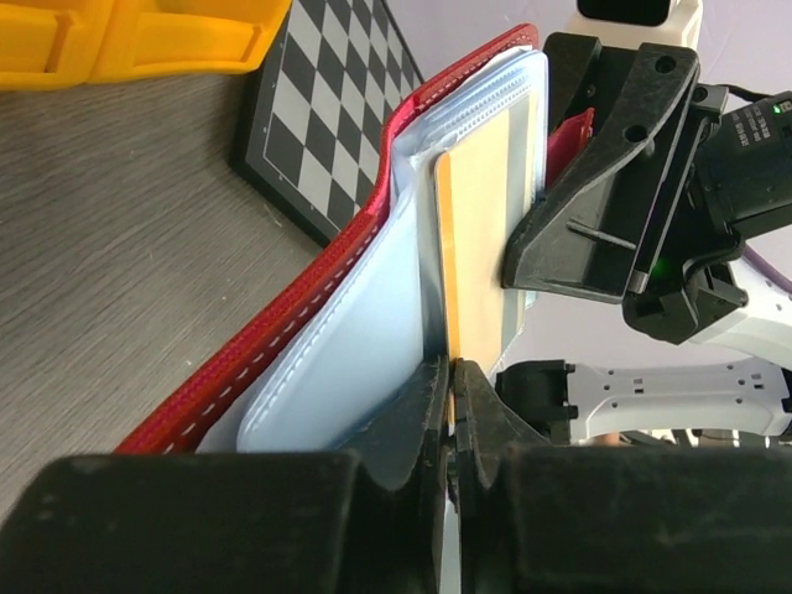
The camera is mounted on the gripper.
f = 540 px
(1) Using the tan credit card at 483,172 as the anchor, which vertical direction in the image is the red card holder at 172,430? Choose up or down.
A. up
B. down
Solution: B. down
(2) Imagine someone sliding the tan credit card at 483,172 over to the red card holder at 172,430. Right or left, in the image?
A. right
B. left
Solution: B. left
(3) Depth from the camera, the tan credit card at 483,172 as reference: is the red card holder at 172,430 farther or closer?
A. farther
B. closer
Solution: B. closer
